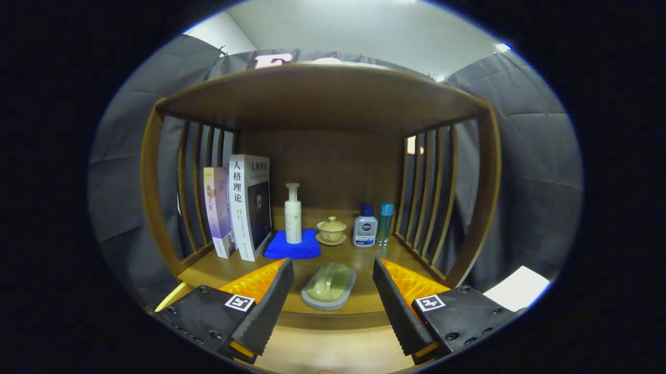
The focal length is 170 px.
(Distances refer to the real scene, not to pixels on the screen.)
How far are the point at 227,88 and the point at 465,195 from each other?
1137 millimetres

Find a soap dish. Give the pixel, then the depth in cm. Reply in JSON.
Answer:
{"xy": [329, 286], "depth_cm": 22.3}

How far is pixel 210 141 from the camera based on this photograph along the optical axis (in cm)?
32.1

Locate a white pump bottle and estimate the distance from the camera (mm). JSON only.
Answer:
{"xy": [293, 214], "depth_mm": 415}

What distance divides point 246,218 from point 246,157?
14.2cm

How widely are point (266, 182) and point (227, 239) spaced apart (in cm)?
20.2

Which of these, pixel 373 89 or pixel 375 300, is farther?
pixel 375 300

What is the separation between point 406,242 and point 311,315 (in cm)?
34.5

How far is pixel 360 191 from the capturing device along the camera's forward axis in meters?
0.52

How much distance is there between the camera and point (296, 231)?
1.392 ft

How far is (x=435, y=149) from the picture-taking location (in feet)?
1.04

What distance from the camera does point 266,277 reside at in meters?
0.10

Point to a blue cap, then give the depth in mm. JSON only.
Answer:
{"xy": [368, 209], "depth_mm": 434}

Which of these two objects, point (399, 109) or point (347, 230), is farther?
point (347, 230)

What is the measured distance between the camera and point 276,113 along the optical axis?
0.31 meters

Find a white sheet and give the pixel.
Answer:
[517,288]

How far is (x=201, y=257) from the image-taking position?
281 mm

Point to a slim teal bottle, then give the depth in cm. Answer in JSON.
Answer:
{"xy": [385, 222], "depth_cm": 44.6}

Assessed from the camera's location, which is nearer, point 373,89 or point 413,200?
point 373,89

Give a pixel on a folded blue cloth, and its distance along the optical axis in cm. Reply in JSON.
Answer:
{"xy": [292, 248], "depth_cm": 37.9}

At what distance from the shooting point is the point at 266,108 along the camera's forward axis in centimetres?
26.8

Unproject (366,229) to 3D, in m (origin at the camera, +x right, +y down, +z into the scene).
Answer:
(0.076, 0.106, 0.433)

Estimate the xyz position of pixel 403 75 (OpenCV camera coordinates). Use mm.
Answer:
(80, -165, 145)
